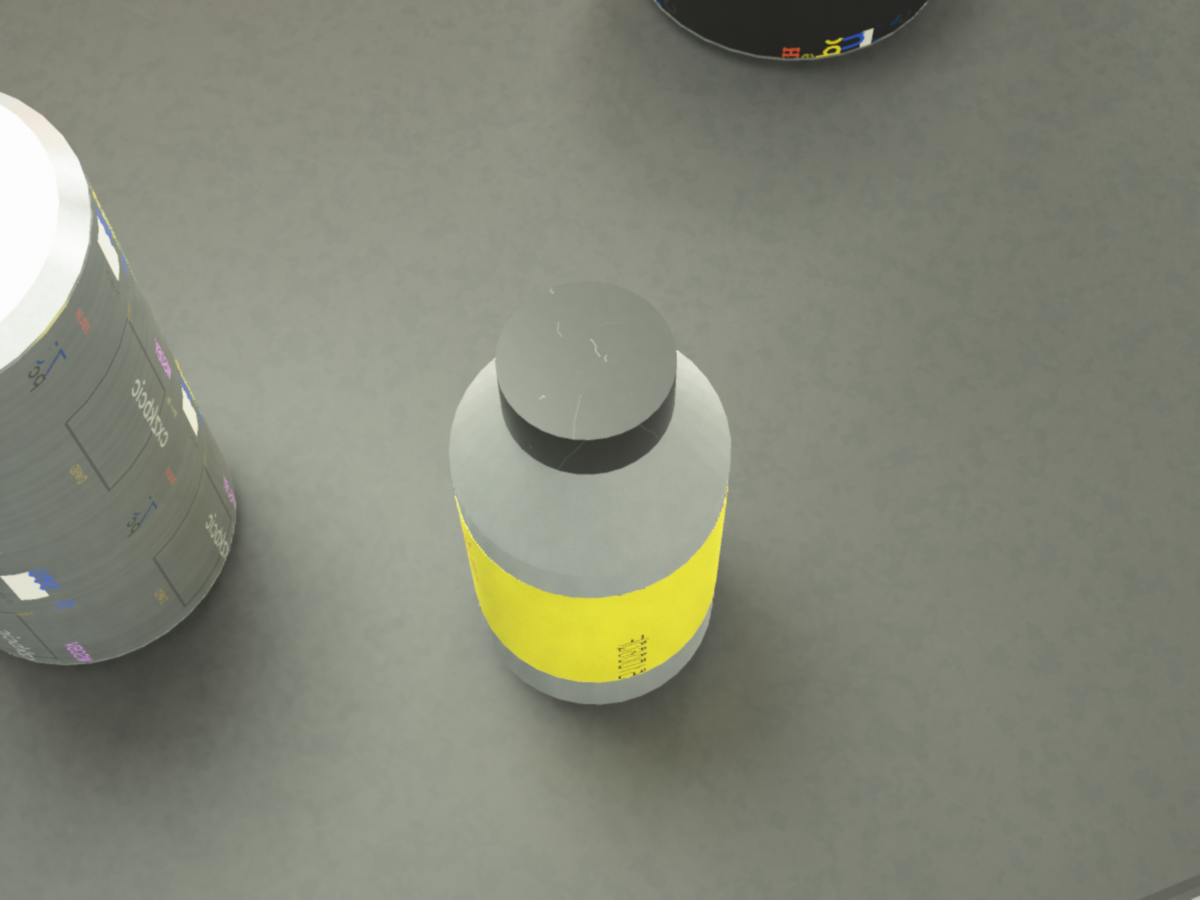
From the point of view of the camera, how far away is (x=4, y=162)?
27.4 centimetres

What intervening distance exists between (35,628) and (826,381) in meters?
0.183

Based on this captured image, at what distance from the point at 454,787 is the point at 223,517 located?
0.077 m

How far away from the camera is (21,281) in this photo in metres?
0.264

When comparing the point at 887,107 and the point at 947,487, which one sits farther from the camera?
the point at 887,107

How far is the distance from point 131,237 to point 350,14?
8.5 cm

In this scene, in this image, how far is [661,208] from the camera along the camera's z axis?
415 mm

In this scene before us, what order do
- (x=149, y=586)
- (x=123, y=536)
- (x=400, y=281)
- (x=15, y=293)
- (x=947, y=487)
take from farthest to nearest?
(x=400, y=281), (x=947, y=487), (x=149, y=586), (x=123, y=536), (x=15, y=293)

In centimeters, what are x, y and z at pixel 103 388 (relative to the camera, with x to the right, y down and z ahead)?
(-8.5, -1.1, 28.9)

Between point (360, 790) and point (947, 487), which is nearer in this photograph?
point (360, 790)

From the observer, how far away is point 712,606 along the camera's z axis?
1.208 feet

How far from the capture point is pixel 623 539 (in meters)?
0.290

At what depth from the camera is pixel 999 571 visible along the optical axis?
37.1cm

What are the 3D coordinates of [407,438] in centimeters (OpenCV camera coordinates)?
(-4.4, -0.3, 38.8)

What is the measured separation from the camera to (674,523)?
293mm

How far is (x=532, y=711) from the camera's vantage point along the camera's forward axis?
1.175ft

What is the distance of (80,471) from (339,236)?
13.2 centimetres
